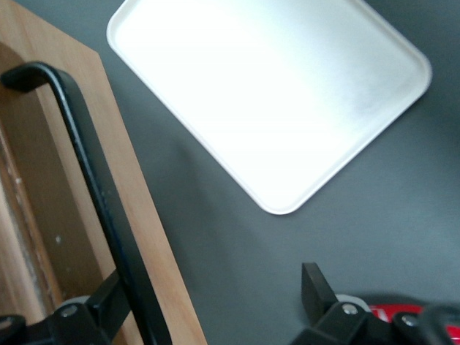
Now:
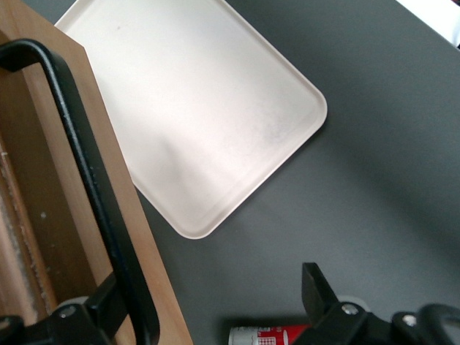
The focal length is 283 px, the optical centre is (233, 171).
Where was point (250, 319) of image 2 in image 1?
hidden
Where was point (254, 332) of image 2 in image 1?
hidden
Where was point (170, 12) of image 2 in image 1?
out of view
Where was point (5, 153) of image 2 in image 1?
moved
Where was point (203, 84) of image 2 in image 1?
[287, 51]
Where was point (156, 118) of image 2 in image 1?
[234, 89]
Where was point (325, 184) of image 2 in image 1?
[423, 158]
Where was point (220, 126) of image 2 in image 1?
[305, 96]
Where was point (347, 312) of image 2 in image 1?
on the gripper
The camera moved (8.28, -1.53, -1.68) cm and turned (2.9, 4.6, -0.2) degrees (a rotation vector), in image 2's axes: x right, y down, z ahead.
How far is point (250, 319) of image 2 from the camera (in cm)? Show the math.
Match in image 1: hidden, so can't triangulate
Depth by eye ≈ 39.3 cm
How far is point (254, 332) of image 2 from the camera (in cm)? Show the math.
Match in image 1: hidden, so can't triangulate
Depth by eye ≈ 36.5 cm
